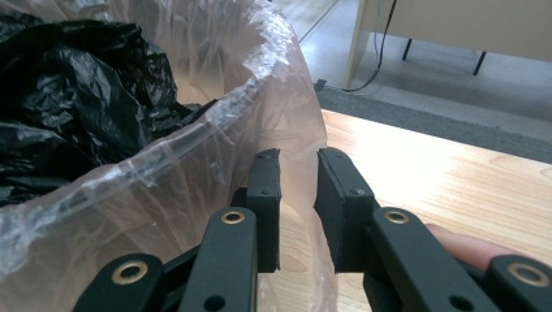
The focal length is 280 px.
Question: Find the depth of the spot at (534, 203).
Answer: 24.5 centimeters.

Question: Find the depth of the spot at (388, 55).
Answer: 184.6 centimeters.

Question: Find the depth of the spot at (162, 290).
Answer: 5.7 centimeters.

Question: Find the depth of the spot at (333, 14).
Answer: 232.9 centimeters.

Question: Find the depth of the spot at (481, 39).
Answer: 113.9 centimeters.

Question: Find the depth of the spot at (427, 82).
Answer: 161.1 centimeters.

